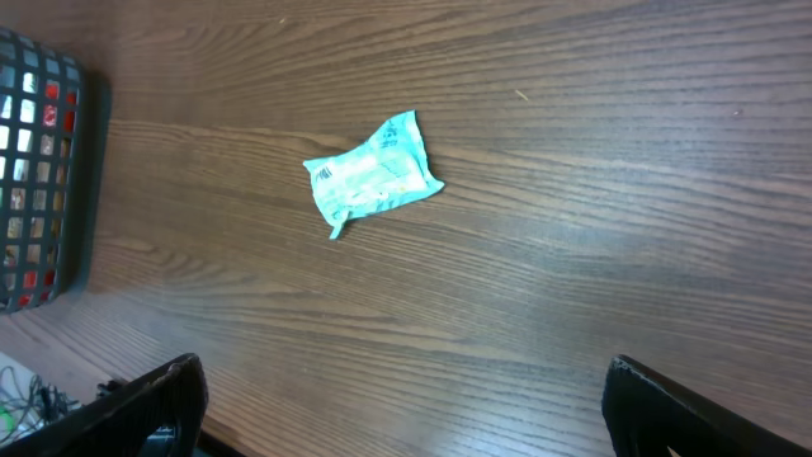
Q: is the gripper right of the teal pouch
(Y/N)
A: Y
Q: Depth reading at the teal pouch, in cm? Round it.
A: 36
